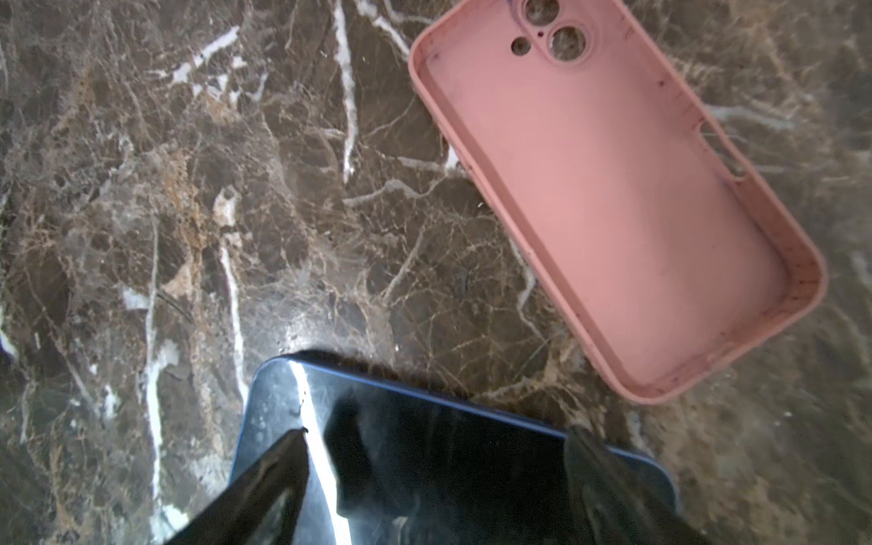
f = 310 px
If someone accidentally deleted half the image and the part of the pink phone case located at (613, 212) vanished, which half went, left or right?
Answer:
Right.
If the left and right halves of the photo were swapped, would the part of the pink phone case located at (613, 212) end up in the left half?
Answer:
Yes.
